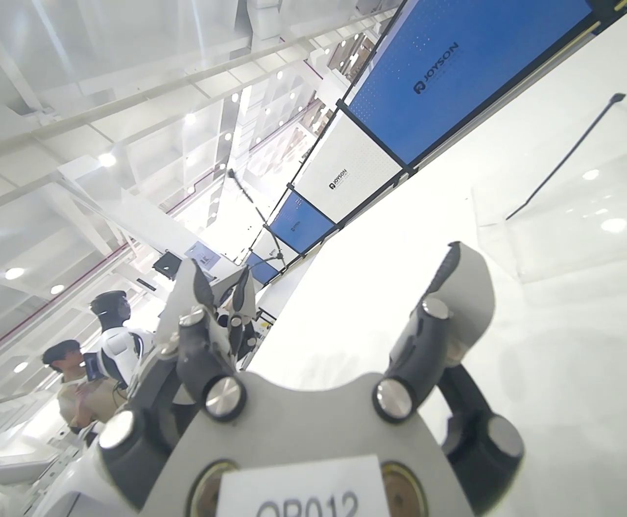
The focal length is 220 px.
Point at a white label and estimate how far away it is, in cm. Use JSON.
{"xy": [347, 487], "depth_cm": 4.2}
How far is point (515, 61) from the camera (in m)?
1.191
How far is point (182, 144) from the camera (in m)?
4.030
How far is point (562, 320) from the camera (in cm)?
12.9
